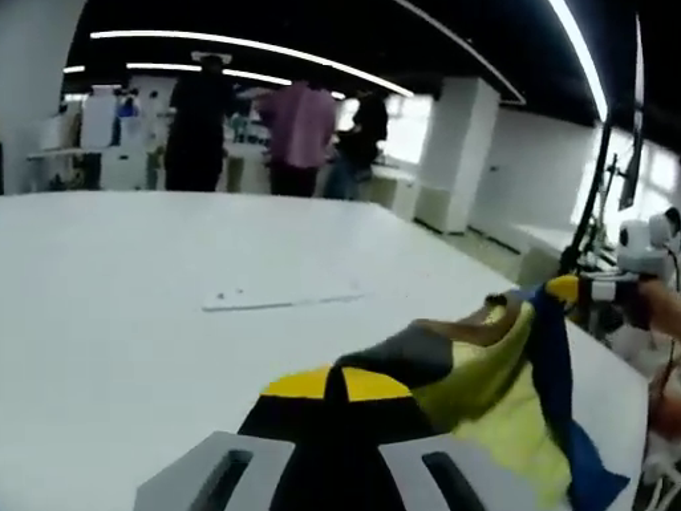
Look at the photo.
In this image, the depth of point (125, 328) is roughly 26 cm.
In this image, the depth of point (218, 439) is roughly 6 cm.
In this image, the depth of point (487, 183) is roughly 464 cm.
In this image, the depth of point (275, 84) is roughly 527 cm.
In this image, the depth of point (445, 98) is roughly 420 cm.
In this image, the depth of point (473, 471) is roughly 5 cm.
